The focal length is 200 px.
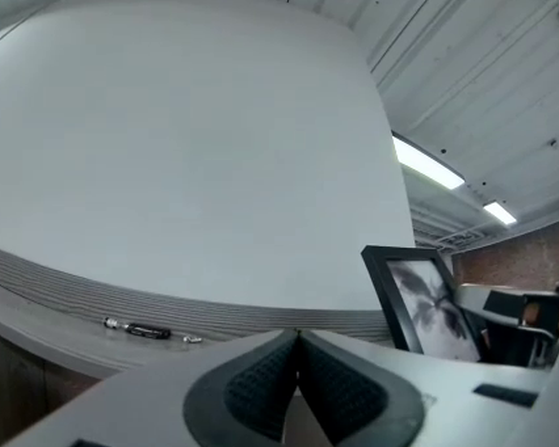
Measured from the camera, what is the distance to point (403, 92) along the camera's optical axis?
128.6 cm

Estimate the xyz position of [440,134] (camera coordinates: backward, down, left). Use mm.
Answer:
(-1579, -940, -1621)

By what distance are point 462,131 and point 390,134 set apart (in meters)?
1.921

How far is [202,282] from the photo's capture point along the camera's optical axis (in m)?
0.246

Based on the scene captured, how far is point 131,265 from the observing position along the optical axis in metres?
0.226

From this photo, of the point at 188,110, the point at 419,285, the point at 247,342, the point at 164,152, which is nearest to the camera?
the point at 247,342

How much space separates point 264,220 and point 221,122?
21.0 cm

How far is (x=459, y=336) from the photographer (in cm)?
13.4

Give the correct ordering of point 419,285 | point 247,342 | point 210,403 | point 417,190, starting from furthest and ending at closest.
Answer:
point 417,190, point 419,285, point 247,342, point 210,403

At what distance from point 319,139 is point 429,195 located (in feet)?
10.038

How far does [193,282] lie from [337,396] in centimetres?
22.4

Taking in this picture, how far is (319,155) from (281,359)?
377mm

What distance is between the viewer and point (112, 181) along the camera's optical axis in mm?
254

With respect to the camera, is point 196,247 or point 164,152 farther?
point 164,152

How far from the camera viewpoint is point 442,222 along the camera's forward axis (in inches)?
121.77

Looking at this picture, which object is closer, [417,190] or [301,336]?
[301,336]

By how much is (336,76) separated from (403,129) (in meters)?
1.502

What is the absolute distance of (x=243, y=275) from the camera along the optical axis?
10.42 inches

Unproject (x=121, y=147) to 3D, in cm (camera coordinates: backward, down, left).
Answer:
(-27.6, -12.9, 26.5)

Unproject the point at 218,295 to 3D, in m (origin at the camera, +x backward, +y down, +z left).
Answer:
(-0.245, 0.094, 0.080)

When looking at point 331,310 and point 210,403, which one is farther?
point 331,310

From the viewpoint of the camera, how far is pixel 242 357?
72mm

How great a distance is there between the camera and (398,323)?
0.462 ft
